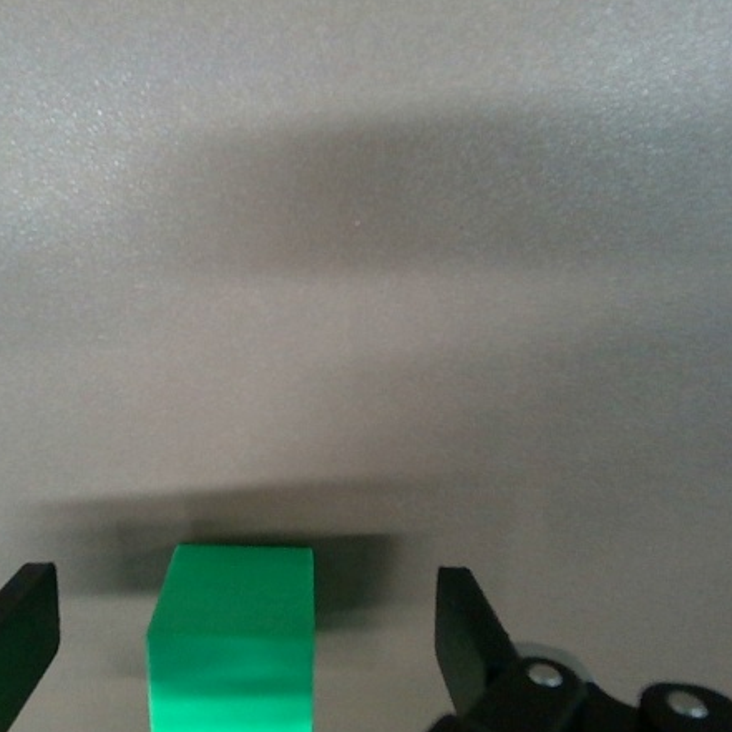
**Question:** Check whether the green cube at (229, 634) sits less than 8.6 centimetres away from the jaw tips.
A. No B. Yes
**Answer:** B

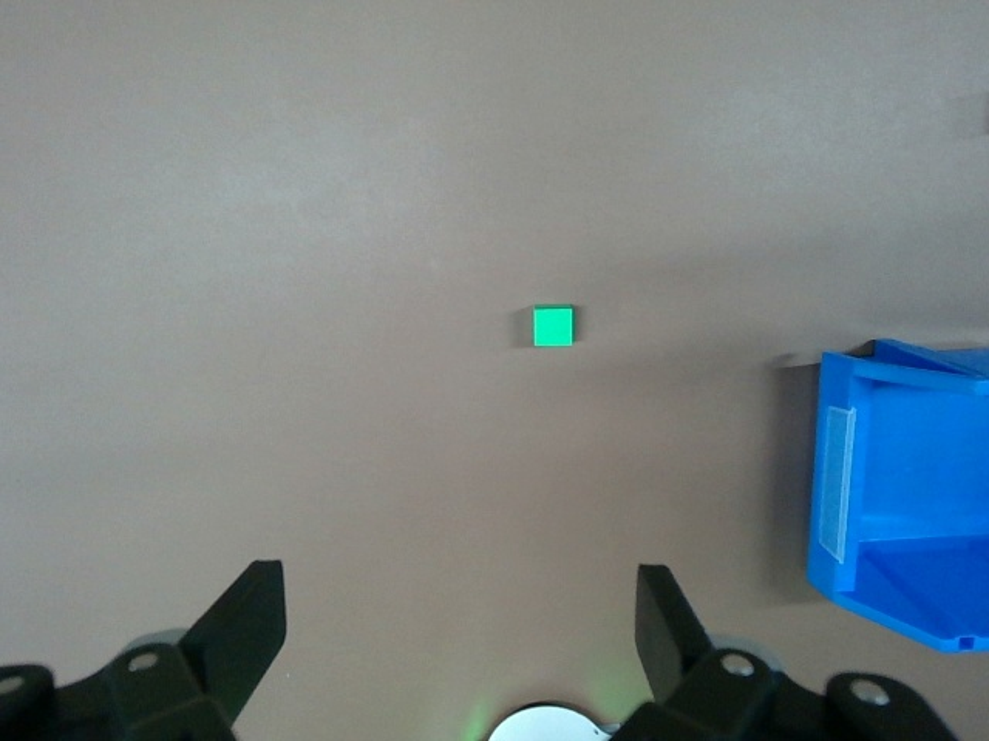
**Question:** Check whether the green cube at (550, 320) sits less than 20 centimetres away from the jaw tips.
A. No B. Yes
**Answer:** A

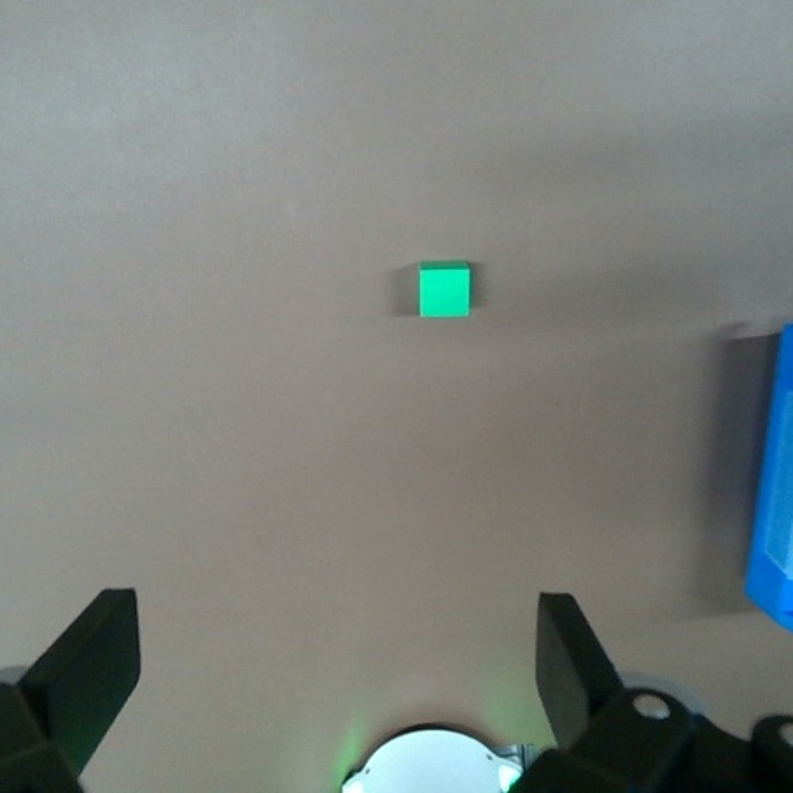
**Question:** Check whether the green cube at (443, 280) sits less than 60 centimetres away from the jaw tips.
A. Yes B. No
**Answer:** A

